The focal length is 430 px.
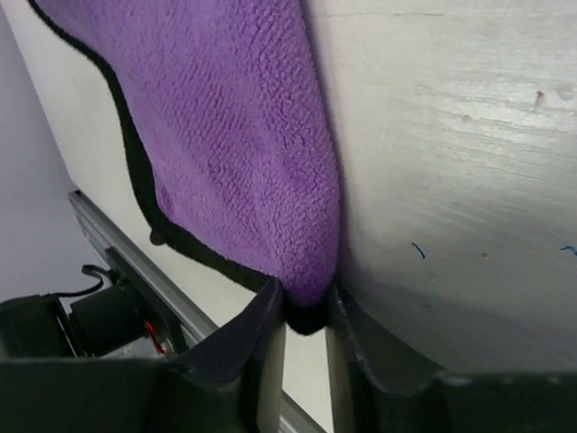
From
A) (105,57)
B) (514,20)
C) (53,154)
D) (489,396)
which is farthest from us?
(53,154)

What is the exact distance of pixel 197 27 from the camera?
128 millimetres

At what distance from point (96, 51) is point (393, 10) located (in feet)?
0.474

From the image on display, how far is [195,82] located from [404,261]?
8.6cm

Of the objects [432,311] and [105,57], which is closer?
[432,311]

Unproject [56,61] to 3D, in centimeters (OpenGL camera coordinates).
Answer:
(-21.0, 14.0, -40.3)

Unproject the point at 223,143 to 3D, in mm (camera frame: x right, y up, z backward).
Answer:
(-21, 24, -144)

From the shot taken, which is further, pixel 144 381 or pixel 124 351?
pixel 124 351

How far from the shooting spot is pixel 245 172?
14.3 centimetres

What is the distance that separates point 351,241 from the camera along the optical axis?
0.438 ft

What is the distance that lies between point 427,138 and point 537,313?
4.5 cm

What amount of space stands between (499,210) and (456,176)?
1.2cm

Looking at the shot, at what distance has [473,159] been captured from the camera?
0.088 m

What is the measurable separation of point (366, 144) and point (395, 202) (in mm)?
17

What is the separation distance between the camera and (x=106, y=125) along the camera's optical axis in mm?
336

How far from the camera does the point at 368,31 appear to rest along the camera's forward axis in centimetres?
9.9

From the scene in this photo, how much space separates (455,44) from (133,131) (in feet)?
0.550

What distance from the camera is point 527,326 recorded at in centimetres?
9.1

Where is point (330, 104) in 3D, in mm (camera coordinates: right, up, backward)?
(12, 31, -119)

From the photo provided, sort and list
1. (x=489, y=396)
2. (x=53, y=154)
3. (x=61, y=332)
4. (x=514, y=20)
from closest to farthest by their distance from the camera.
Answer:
1. (x=489, y=396)
2. (x=514, y=20)
3. (x=61, y=332)
4. (x=53, y=154)

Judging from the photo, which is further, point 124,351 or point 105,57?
point 124,351

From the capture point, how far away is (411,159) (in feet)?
0.335

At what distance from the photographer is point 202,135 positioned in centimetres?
15.0
